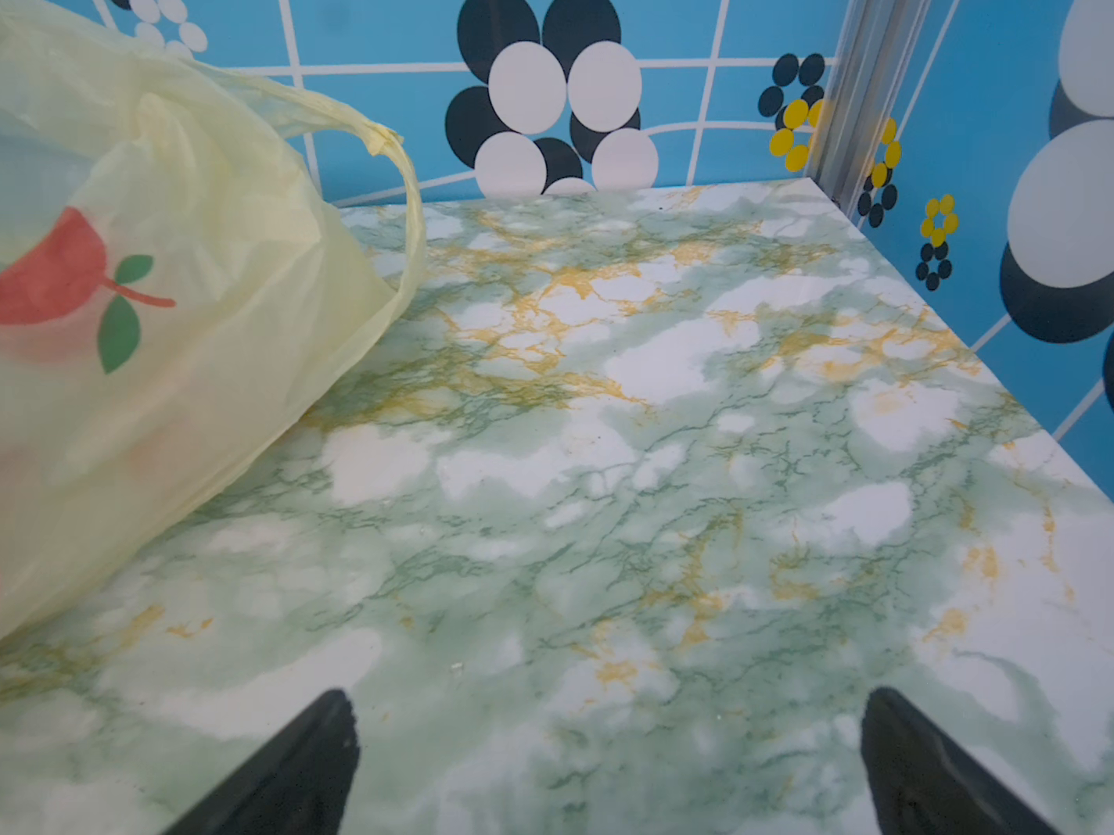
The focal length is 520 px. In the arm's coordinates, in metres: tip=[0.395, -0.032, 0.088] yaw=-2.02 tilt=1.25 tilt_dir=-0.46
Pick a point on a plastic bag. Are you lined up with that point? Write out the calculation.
Plastic bag: pixel (98, 291)
Spot straight below the gripper: (587, 812)
Error right in the picture ≈ -0.140 m
Error up in the picture ≈ 0.092 m
Picture right, in the arm's axes = (cos(yaw), sin(yaw)) = (cos(-2.02), sin(-2.02)) = (-0.434, -0.901)
Picture up, in the arm's axes = (-sin(yaw), cos(yaw)) = (0.901, -0.434)
Move = error right × picture right + error up × picture up = -0.140 × (-0.434, -0.901) + 0.092 × (0.901, -0.434) = (0.144, 0.086) m
Target = tip + move = (0.395, -0.032) + (0.144, 0.086) = (0.539, 0.054) m
Length of the move = √(0.144² + 0.086²) = 0.168 m
Lined up (within 0.02 m)? 0.168 ≥ 0.02, so no
